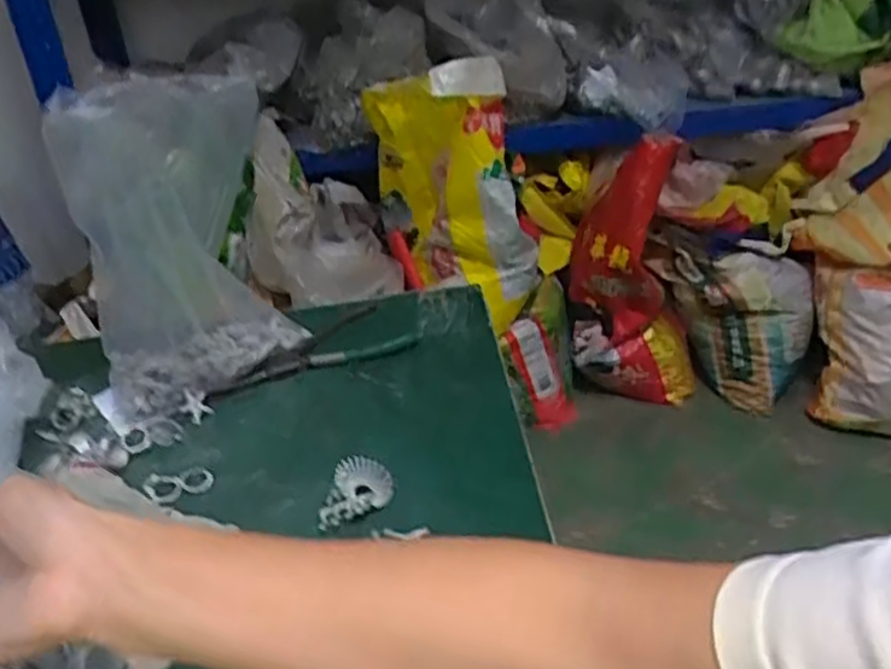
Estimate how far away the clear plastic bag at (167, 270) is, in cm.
63.7
